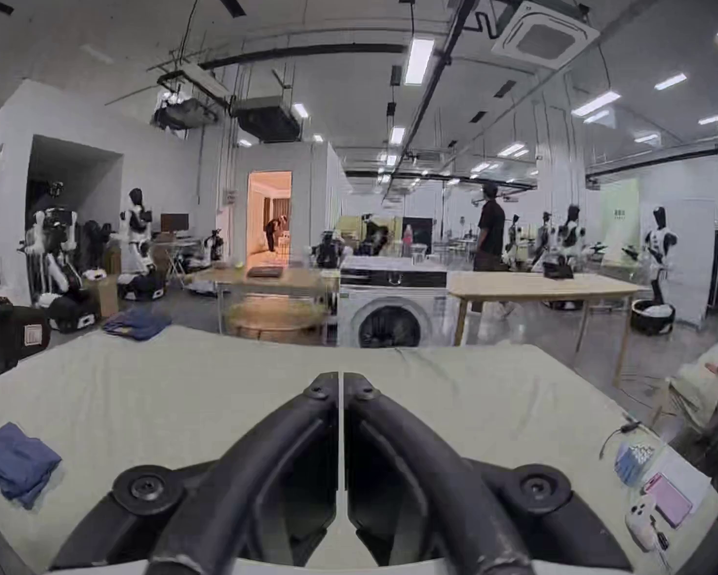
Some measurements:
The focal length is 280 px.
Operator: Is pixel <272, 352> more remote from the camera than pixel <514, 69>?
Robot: no
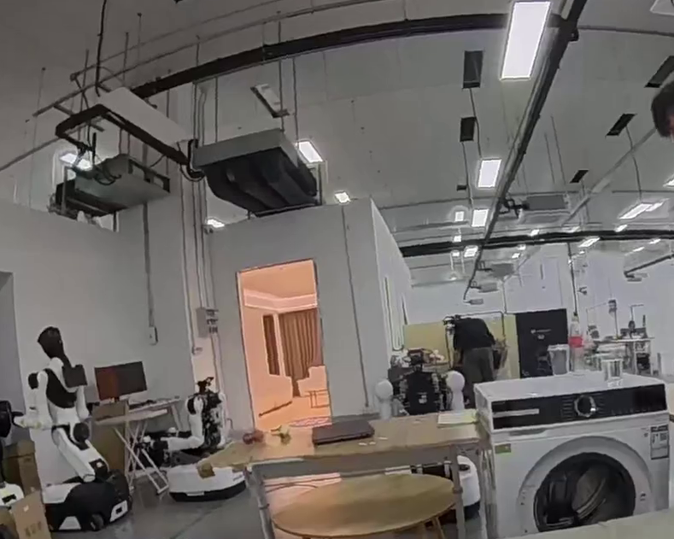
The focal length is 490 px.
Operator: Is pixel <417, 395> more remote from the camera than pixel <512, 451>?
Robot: yes
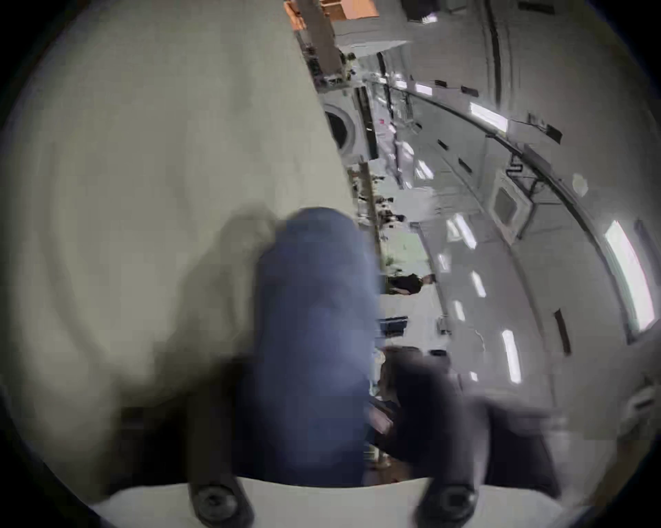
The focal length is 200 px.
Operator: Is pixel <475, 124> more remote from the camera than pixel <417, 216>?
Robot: no
